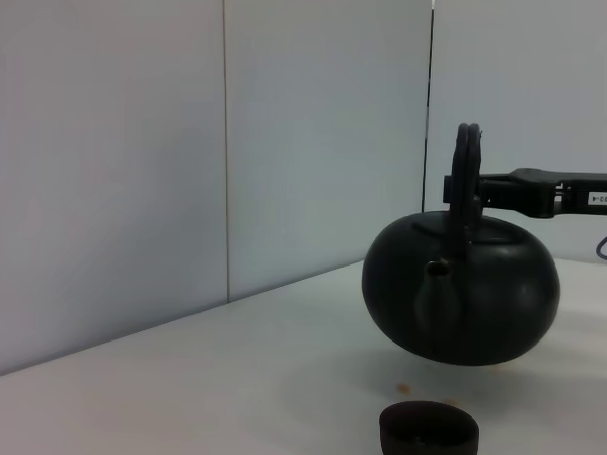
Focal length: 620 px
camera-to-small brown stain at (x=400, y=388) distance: 438 mm
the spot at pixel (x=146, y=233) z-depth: 555 mm
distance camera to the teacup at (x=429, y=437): 335 mm
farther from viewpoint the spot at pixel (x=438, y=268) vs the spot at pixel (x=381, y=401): The spot at pixel (x=381, y=401)
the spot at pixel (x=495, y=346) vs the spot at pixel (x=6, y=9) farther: The spot at pixel (x=6, y=9)
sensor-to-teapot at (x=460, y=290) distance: 356 mm
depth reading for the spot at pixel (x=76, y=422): 392 mm
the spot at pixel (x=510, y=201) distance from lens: 435 mm
